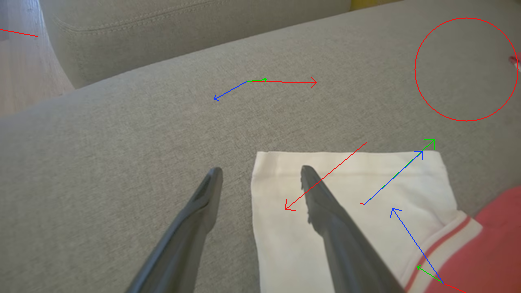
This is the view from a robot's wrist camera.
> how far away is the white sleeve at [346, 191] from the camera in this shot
13.9 centimetres.
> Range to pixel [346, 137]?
15.8 centimetres.
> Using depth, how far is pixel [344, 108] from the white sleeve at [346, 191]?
7.4 centimetres.
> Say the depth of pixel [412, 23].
25.0 centimetres.
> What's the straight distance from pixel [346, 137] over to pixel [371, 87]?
6.7 centimetres.
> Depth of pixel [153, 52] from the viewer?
27.9 centimetres.
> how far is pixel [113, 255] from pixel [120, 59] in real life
26.8 centimetres.
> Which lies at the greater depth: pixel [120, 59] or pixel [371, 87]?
Pixel [120, 59].
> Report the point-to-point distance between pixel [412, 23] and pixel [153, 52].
35.6 centimetres.
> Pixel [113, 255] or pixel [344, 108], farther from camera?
Pixel [344, 108].
